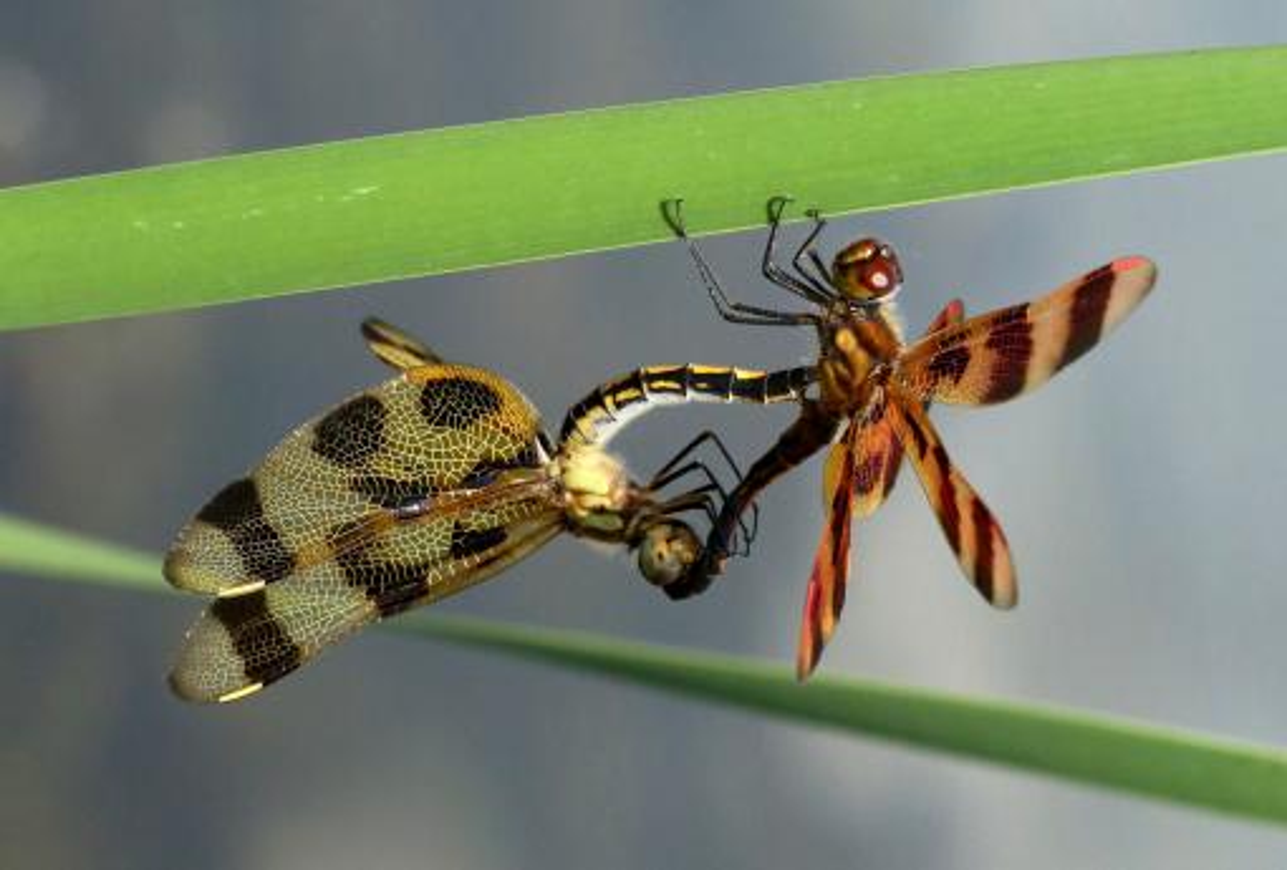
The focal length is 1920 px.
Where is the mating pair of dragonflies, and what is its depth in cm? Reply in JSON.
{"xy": [521, 485], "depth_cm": 14.7}
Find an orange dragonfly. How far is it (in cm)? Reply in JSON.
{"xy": [902, 399], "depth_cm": 13.7}
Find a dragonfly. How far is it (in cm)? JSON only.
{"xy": [432, 505], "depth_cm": 14.7}
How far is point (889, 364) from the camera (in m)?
0.136
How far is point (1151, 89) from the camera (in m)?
0.117
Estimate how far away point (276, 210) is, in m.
0.115
